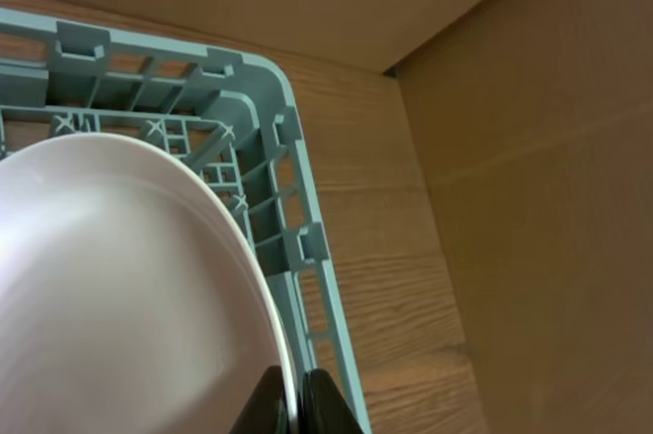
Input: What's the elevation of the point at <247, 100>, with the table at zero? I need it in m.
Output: 0.061 m.
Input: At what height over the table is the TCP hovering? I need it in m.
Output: 0.252 m.
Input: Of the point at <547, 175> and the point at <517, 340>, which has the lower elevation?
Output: The point at <517, 340>.
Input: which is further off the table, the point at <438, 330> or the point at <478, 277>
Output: The point at <478, 277>.
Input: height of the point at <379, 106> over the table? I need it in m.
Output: 0.000 m.
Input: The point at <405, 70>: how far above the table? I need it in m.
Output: 0.017 m.
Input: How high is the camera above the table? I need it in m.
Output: 0.334 m.
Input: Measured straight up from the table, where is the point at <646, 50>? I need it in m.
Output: 0.258 m.
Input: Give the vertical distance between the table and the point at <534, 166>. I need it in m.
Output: 0.137 m.
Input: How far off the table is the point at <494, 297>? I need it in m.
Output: 0.050 m.
